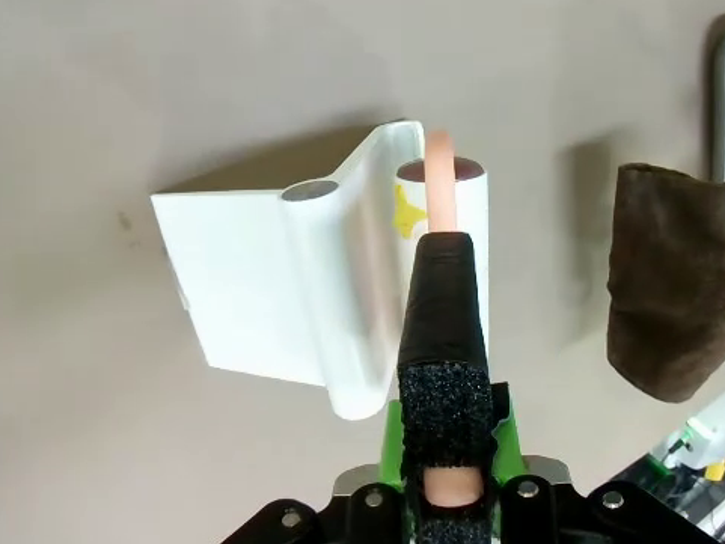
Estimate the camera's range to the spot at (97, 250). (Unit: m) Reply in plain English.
Relative to the camera, the spot at (97, 250) sits at a depth of 0.255 metres.
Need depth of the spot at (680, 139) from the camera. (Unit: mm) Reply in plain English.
Looking through the camera, the spot at (680, 139) is about 384 millimetres away.
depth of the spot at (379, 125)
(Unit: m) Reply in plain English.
Along the camera's viewing axis, the spot at (379, 125) is 0.281 metres out.
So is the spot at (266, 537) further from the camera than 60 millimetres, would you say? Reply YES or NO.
YES
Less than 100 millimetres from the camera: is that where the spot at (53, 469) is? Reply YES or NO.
NO
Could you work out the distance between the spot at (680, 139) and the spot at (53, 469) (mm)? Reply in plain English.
The vector from the spot at (680, 139) to the spot at (53, 469) has a length of 514 millimetres.
